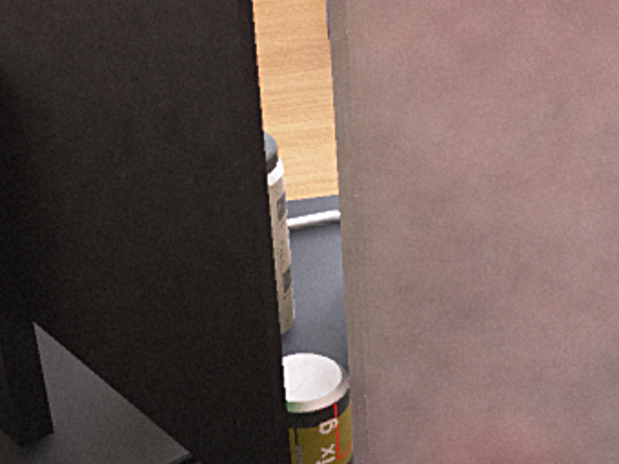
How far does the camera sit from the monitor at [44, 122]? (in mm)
818
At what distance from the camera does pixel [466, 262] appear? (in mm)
777
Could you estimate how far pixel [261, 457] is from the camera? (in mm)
752
